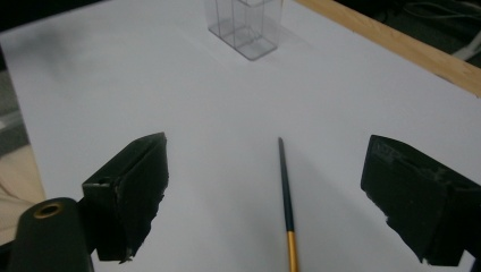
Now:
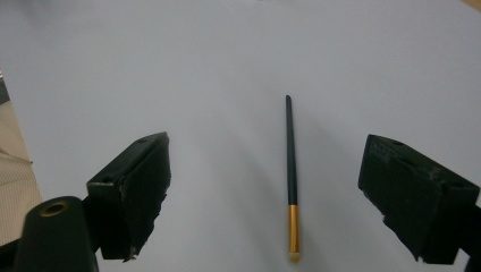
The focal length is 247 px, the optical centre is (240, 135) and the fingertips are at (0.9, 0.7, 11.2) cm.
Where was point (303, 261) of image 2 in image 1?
out of view
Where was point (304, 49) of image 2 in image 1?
[292, 100]
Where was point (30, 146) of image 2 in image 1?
[44, 173]
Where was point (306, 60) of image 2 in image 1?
[294, 109]
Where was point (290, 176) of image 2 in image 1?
[286, 204]
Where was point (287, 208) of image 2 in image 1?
[285, 235]
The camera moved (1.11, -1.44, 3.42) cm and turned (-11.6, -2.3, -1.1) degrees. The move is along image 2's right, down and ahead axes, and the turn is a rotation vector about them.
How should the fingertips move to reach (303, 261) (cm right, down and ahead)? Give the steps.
Same point in image 1: out of view, so can't triangulate
Depth by eye ≈ 19.2 cm
Right of the camera = (x − centre x) × depth / focal length = (303 − 240) × 19.2 / 247 = 4.9 cm
Down from the camera = (y − centre y) × depth / focal length = (261 − 135) × 19.2 / 247 = 9.8 cm
Offset = (right, down, depth) − fingertips = (4.9, 9.8, 19.2) − (0.9, 0.7, 11.2) = (4.0, 9.1, 8.0) cm
Between the fingers? no
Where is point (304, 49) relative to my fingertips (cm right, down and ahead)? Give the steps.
Same point in image 1: (292, 100)
Lens distortion: small
Corrected for the turn = (292, 100) rotated by (11.6, 2.3, 1.1) degrees = (307, 47)
Parallax in x = 307 − 304 = 3 px, too small to triangulate
Depth by eye ≈ 28.0 cm
Right of the camera = (x − centre x) × depth / focal length = (304 − 240) × 28.0 / 247 = 7.3 cm
Down from the camera = (y − centre y) × depth / focal length = (49 − 135) × 28.0 / 247 = -9.7 cm
Offset = (right, down, depth) − fingertips = (7.3, -9.7, 28.0) − (0.9, 0.7, 11.2) = (6.4, -10.4, 16.8) cm
Between the fingers? no
